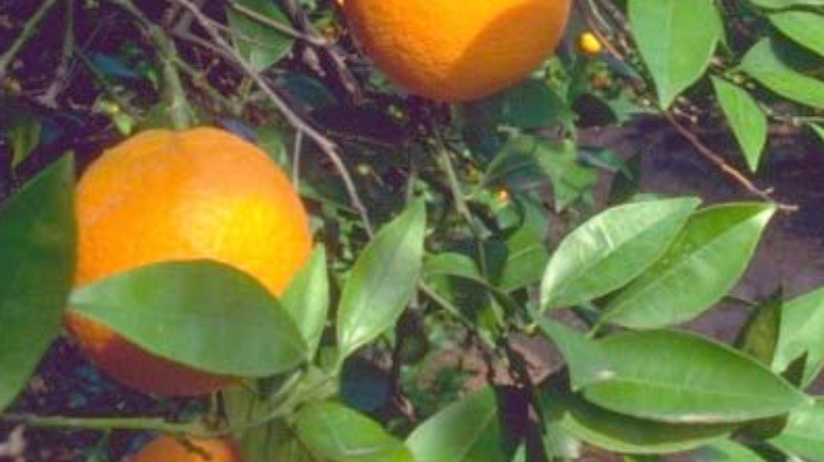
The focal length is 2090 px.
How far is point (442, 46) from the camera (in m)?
0.72
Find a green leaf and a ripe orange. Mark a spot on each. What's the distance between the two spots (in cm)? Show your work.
Green leaf: at (7, 300), depth: about 53.4 cm
Ripe orange: at (182, 225), depth: about 66.2 cm
Gap across the image: about 1.6 cm
Depth gap = 66.2 - 53.4 = 12.8 cm
Distance = sqrt(gap across the image^2 + depth gap^2) = sqrt(1.6^2 + 12.8^2) = 12.9 cm
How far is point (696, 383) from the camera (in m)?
0.65
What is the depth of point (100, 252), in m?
0.66
